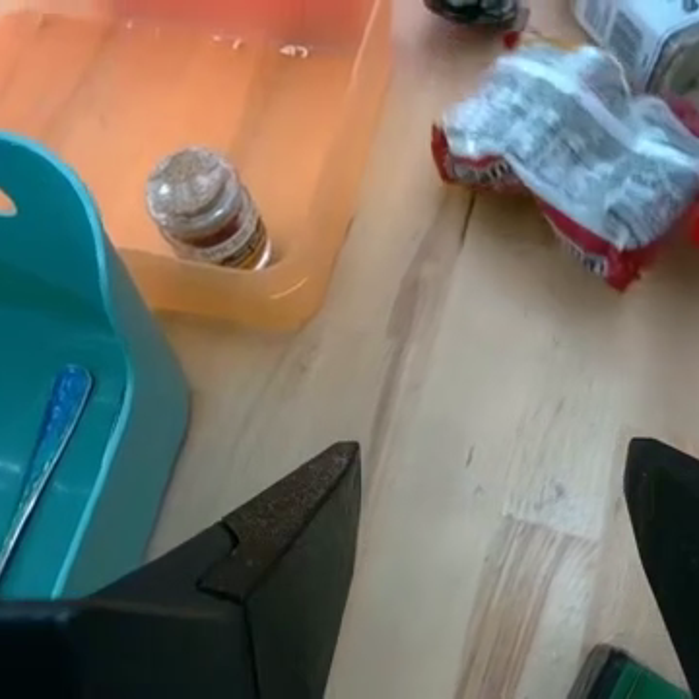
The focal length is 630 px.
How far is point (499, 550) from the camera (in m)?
0.254
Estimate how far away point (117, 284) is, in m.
0.181
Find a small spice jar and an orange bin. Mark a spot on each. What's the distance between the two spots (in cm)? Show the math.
Small spice jar: pixel (200, 204), depth ≈ 25.0 cm
Orange bin: pixel (123, 78), depth ≈ 34.5 cm
Offset in the image plane ≈ 12.3 cm
Depth offset = 34.5 − 25.0 = 9.5 cm
Total distance = √(offset in the image plane² + depth offset²) = √(12.3² + 9.5²) = 15.5 cm
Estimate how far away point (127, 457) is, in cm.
20.6
